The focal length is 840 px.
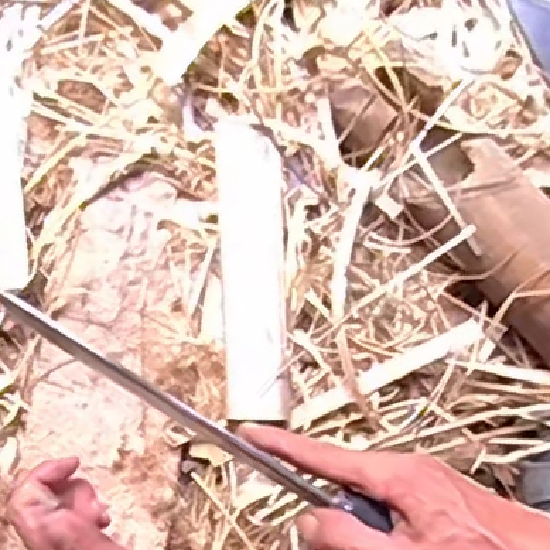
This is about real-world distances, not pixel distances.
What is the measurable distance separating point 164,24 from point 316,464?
460 mm

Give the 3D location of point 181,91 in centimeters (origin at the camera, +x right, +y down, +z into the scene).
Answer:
(-7.7, -14.4, 71.4)

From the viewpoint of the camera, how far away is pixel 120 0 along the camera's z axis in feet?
2.461

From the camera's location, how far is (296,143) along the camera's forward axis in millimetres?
710

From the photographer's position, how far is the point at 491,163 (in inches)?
27.30

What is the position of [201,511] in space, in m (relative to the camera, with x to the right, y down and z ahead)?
(-0.057, 0.183, 0.628)

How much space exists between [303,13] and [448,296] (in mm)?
281

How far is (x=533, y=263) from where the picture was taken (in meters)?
0.664

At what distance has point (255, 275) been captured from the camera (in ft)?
2.146

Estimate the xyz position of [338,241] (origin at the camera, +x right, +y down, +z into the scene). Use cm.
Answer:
(4.9, -2.3, 67.2)

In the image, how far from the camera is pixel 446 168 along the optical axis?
0.714m

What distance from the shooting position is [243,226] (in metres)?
0.663

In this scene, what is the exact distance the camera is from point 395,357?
66.0cm

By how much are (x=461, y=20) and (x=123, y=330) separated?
1.308 ft

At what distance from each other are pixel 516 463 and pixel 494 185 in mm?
216

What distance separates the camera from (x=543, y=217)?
2.215 feet

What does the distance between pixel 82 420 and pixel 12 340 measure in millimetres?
111
